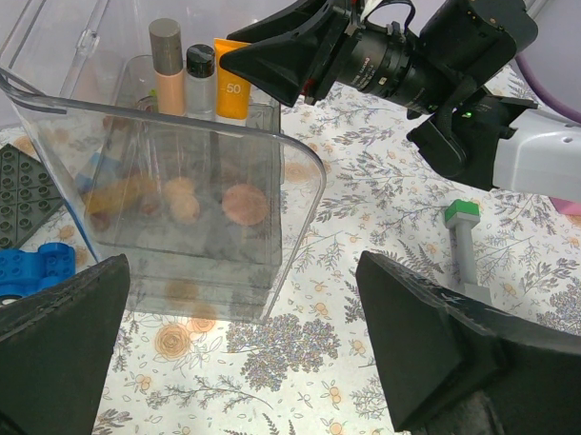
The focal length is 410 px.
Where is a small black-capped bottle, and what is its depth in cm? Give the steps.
Pixel: (200, 70)
Edges: (185, 82), (215, 82)
Span in the image = 215 - 185 = 30 px
Physical span ≈ 3.2 cm
Distance from the camera = focal length * physical span / span in the image = 410 * 3.2 / 30 = 43.7 cm
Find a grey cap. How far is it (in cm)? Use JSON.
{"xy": [168, 66], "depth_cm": 41.3}
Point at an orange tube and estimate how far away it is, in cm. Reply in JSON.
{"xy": [230, 86], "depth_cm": 41.8}
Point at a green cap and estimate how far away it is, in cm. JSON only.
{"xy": [462, 208], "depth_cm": 55.4}
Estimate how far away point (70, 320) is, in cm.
10.0
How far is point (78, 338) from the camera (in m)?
0.105
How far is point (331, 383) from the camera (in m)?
0.452
